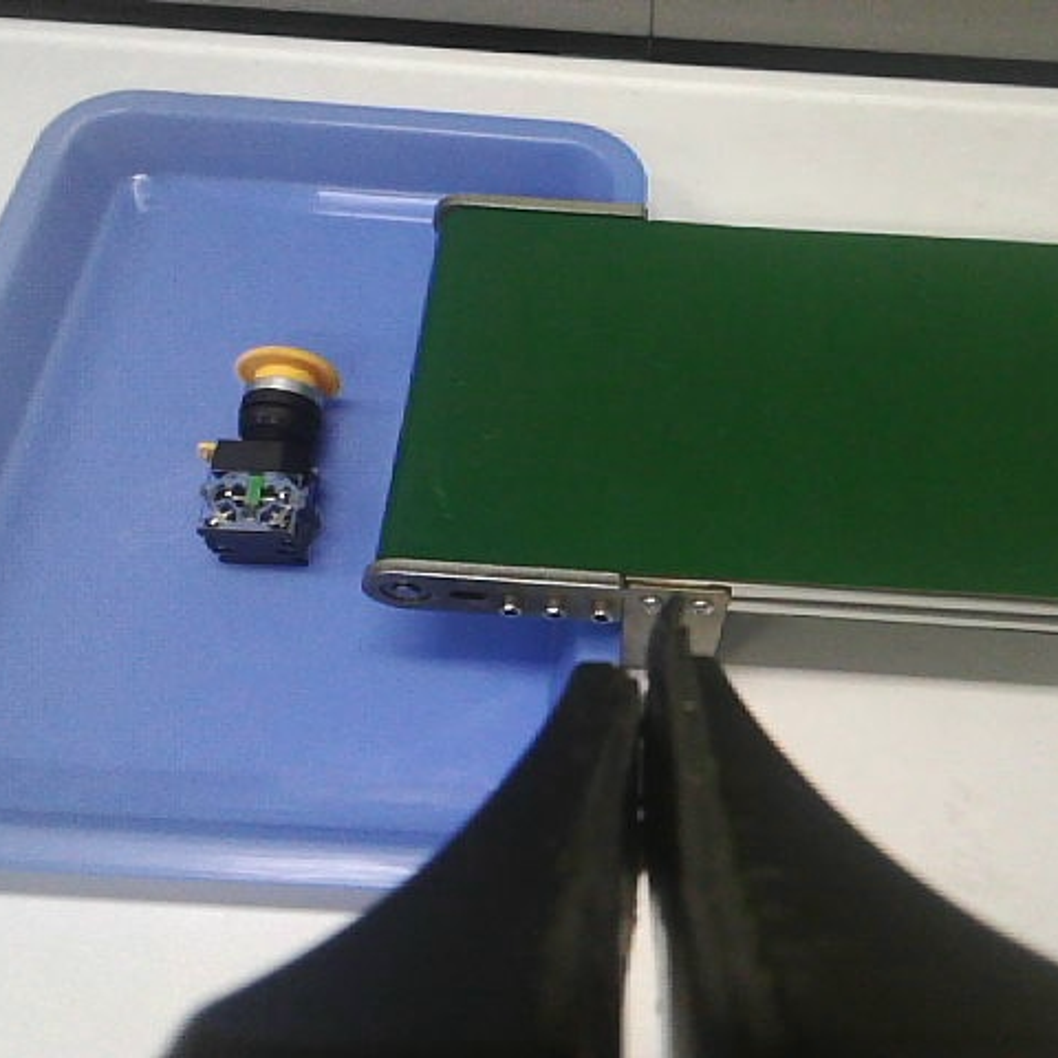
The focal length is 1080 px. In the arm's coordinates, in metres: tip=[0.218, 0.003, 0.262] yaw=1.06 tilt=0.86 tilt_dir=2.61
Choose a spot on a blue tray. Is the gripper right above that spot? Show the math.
Blue tray: at (71, 706)
Where the gripper would land: (587, 985)
Gap right in the image ≈ -0.178 m
Gap up in the image ≈ 0.082 m
Image right, in the arm's axes = (cos(yaw), sin(yaw)) = (cos(1.06), sin(1.06)) = (0.489, 0.872)
Image up, in the arm's axes = (-sin(yaw), cos(yaw)) = (-0.872, 0.489)
Move = gap right · image right + gap up · image up = -0.178 · (0.489, 0.872) + 0.082 · (-0.872, 0.489) = (-0.159, -0.115) m
Target = tip + move = (0.218, 0.003) + (-0.159, -0.115) = (0.059, -0.112) m
Length of the move = √((-0.159)² + (-0.115)²) = 0.196 m
Lined up (within 0.02 m)? 0.196 ≥ 0.02, so no
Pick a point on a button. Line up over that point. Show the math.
Button: at (265, 452)
Where the gripper would land: (587, 985)
Gap right in the image ≈ -0.123 m
Gap up in the image ≈ 0.167 m
Image right, in the arm's axes = (cos(yaw), sin(yaw)) = (cos(1.06), sin(1.06)) = (0.489, 0.872)
Image up, in the arm's axes = (-sin(yaw), cos(yaw)) = (-0.872, 0.489)
Move = gap right · image right + gap up · image up = -0.123 · (0.489, 0.872) + 0.167 · (-0.872, 0.489) = (-0.206, -0.026) m
Target = tip + move = (0.218, 0.003) + (-0.206, -0.026) = (0.012, -0.023) m
Length of the move = √((-0.206)² + (-0.026)²) = 0.208 m
Lined up already (within 0.02 m)? 0.208 ≥ 0.02, so no
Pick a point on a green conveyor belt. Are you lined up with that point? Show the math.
Green conveyor belt: at (865, 406)
Where the gripper would land: (587, 985)
Gap right in the image ≈ 0.085 m
Gap up in the image ≈ 0.177 m
Image right, in the arm's axes = (cos(yaw), sin(yaw)) = (cos(1.06), sin(1.06)) = (0.489, 0.872)
Image up, in the arm's axes = (-sin(yaw), cos(yaw)) = (-0.872, 0.489)
Move = gap right · image right + gap up · image up = 0.085 · (0.489, 0.872) + 0.177 · (-0.872, 0.489) = (-0.113, 0.161) m
Target = tip + move = (0.218, 0.003) + (-0.113, 0.161) = (0.105, 0.164) m
Length of the move = √((-0.113)² + 0.161²) = 0.197 m
Lined up (within 0.02 m)? 0.197 ≥ 0.02, so no
